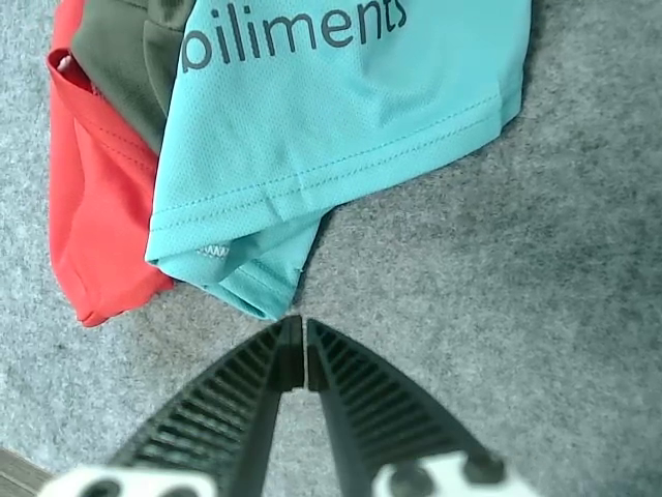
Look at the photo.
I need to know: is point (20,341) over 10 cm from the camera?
yes
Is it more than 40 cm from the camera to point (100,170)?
no
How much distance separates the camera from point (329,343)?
12.4 cm
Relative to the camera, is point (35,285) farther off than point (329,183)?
yes
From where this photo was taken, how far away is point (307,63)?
16.9 cm
